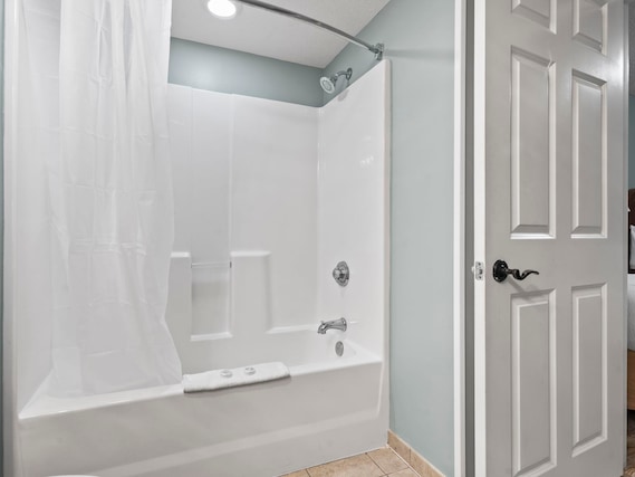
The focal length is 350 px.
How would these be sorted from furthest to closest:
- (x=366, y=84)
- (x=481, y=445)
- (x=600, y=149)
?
1. (x=366, y=84)
2. (x=600, y=149)
3. (x=481, y=445)

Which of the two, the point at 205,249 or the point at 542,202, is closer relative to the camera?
the point at 542,202

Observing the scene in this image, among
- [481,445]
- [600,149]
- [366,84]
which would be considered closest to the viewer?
[481,445]

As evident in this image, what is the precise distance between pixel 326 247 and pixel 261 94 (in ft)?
3.66

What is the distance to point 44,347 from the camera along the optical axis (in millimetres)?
1227

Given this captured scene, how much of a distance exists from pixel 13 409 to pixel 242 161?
5.35ft

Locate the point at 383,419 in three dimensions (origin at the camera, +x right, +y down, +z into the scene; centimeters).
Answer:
(32, 89, 175)

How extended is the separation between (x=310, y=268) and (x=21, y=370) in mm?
1608

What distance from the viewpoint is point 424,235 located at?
1.58 meters

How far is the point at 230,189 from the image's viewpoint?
224 cm

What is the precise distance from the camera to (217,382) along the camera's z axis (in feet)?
4.63

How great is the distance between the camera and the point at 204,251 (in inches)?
85.4

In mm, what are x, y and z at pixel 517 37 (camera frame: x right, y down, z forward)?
(679, -685, 1219)

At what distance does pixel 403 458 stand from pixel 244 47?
2.49m

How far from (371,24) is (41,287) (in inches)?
79.7

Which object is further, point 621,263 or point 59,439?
point 621,263

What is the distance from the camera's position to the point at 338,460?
163 cm

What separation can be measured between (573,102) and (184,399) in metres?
1.88

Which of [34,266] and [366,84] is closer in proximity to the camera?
[34,266]

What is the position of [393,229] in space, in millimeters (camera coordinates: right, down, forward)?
(380, -45, 1784)

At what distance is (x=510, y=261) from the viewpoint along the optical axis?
1196 mm

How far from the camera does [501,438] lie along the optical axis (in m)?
1.18

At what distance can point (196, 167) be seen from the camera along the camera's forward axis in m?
2.15
